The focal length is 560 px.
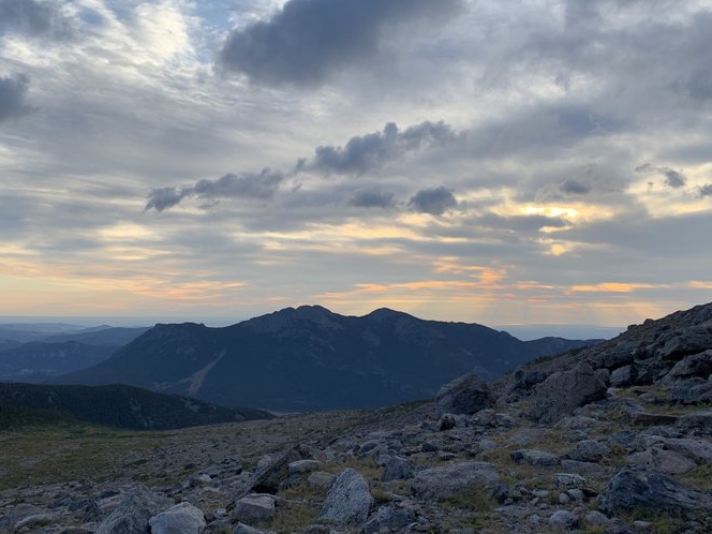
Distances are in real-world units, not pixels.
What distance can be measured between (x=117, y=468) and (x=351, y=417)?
3007 cm

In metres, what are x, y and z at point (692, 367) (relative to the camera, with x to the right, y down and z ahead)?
(15.82, 4.74, 26.91)

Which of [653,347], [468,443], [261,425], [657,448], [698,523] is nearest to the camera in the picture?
[698,523]

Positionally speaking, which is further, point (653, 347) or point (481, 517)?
point (653, 347)

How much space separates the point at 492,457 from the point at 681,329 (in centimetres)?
2687

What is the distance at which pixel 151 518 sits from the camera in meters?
13.5

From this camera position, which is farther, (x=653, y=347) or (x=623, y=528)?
(x=653, y=347)

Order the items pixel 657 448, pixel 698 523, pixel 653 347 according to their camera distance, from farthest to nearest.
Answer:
pixel 653 347
pixel 657 448
pixel 698 523

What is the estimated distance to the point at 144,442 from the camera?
65.4 meters

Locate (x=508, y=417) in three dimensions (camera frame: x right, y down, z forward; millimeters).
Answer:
(6794, 6736, 25197)

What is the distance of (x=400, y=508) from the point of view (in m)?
13.0

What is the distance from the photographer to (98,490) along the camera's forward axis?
33999mm

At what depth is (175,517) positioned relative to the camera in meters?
13.5

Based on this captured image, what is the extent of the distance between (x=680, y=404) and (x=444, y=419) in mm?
9537

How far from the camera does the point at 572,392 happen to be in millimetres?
24926

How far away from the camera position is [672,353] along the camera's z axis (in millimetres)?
30388

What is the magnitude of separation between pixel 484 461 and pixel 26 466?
51824 mm

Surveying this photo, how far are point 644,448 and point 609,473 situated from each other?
238 cm

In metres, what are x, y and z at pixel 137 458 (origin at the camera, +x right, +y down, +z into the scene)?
(-20.98, 18.41, 52.98)

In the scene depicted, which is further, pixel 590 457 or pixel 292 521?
pixel 590 457

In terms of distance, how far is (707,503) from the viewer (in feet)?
39.0

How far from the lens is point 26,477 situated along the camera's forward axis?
47.2 m

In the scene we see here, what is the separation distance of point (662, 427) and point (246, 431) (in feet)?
180
